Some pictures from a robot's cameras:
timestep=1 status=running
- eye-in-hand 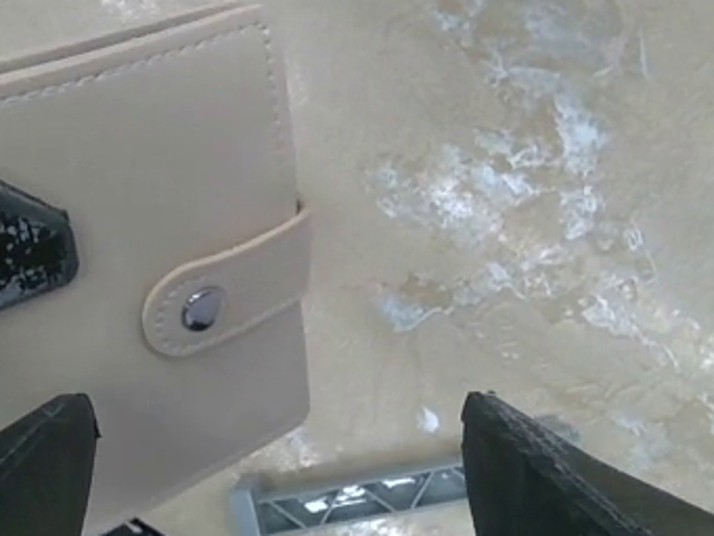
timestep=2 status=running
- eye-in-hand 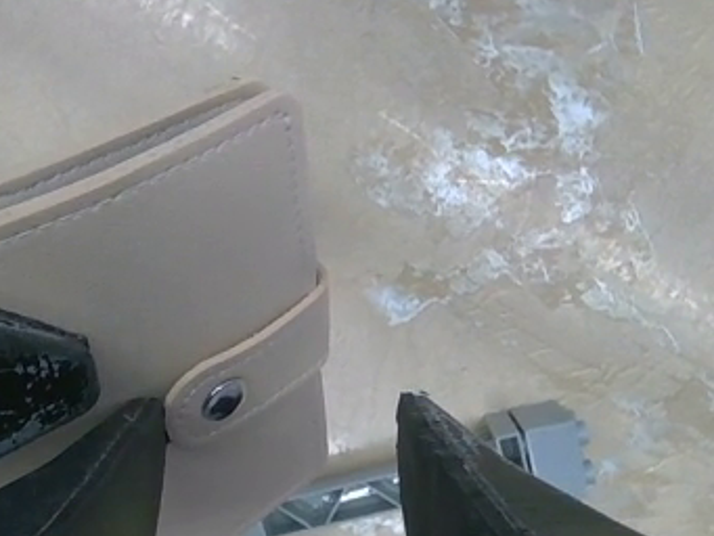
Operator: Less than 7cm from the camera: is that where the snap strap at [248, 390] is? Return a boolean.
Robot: false
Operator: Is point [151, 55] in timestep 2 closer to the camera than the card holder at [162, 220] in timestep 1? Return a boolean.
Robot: false
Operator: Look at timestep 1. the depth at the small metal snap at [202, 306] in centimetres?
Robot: ~15.8cm
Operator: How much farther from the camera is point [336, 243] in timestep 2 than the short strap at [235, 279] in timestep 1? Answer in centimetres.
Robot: 17.6cm
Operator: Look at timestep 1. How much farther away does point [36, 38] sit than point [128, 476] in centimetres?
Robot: ~19.0cm
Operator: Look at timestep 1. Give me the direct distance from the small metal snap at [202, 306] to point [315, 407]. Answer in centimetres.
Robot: ~20.1cm
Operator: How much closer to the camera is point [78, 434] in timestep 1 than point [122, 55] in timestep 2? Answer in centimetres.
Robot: 20.0cm
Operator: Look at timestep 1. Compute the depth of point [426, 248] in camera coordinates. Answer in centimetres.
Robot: ~34.7cm
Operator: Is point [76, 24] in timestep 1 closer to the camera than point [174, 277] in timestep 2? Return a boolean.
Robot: false
